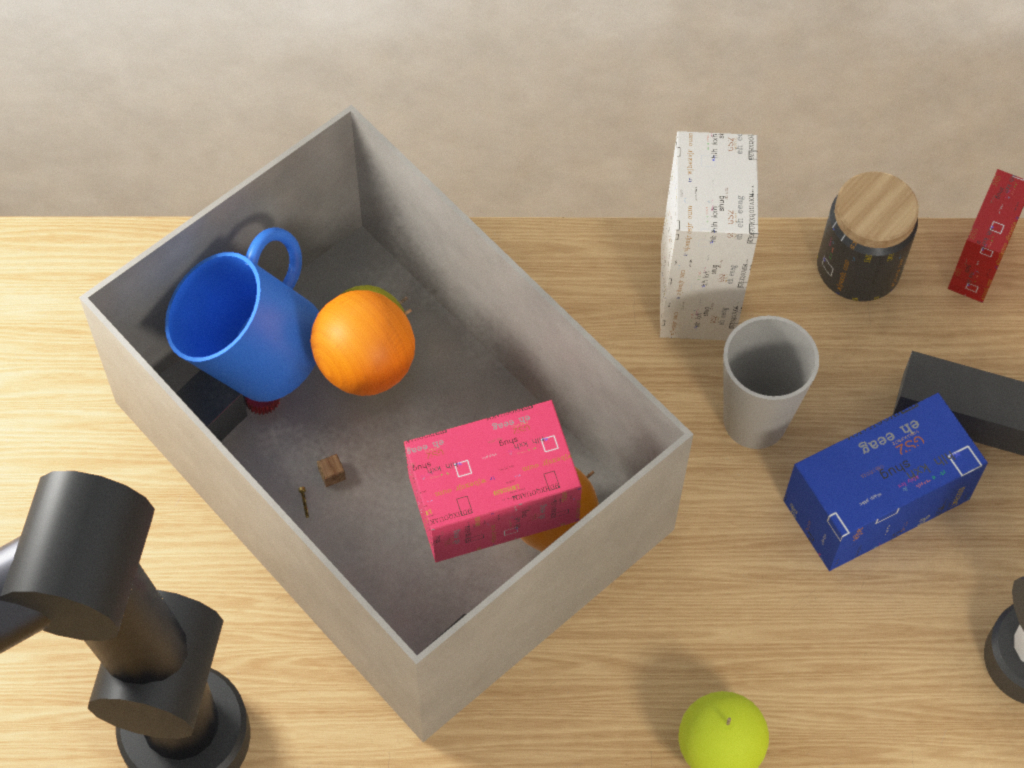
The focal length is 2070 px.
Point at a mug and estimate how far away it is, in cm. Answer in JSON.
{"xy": [227, 309], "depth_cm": 163.0}
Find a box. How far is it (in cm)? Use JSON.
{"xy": [989, 236], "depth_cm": 165.9}
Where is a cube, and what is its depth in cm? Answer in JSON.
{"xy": [213, 403], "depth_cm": 162.3}
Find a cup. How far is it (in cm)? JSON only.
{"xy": [766, 371], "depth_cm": 164.8}
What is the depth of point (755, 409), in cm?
158.1
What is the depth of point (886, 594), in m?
1.60
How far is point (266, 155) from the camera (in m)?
2.28
